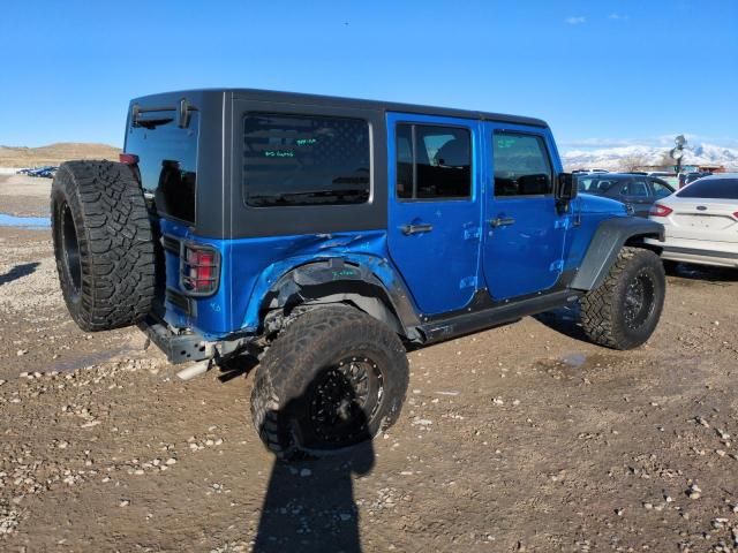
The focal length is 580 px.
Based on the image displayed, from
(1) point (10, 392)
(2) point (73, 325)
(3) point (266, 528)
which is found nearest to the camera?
(3) point (266, 528)

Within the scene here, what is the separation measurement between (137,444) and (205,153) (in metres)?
1.92

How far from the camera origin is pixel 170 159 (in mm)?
3400

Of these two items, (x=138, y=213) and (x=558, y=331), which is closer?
(x=138, y=213)

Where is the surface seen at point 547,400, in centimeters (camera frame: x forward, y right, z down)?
(441, 136, 94)

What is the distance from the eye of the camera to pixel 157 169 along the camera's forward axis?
11.7 ft

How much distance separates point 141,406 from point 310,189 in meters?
2.14

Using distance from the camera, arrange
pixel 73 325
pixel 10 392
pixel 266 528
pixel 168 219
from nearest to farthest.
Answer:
pixel 266 528, pixel 168 219, pixel 10 392, pixel 73 325

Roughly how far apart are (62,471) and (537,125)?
4209 millimetres

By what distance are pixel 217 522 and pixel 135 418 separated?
1.43 metres

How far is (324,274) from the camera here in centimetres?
328

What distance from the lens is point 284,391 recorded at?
317cm

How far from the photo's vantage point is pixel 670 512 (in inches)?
117

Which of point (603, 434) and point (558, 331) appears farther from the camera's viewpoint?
point (558, 331)

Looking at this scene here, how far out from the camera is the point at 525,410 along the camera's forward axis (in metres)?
4.22

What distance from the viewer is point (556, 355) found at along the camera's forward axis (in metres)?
5.44

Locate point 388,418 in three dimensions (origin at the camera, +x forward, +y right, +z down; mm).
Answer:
(3689, 121, 907)

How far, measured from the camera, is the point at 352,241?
3496 millimetres

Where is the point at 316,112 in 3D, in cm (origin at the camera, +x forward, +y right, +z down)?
(331, -30, -94)

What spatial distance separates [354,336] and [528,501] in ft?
4.24

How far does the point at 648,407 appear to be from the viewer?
14.0ft

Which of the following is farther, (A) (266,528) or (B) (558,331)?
(B) (558,331)

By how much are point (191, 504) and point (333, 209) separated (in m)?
1.79
